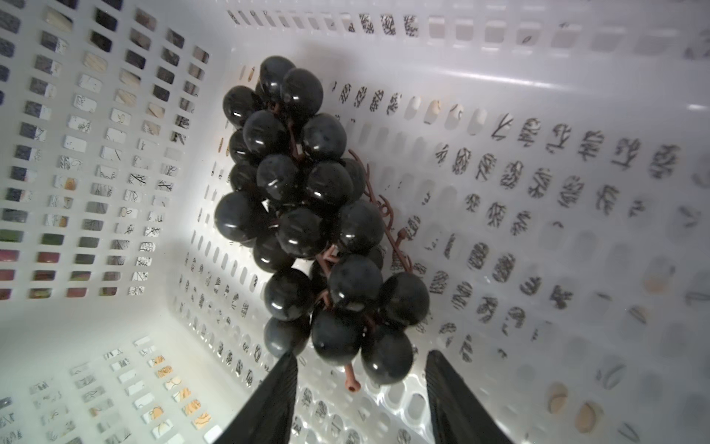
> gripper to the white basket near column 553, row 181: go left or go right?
Right
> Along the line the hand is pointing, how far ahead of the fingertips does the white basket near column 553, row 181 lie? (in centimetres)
3.2 cm
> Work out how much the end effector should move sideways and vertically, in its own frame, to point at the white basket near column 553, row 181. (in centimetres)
7.5 cm right / 5.8 cm up
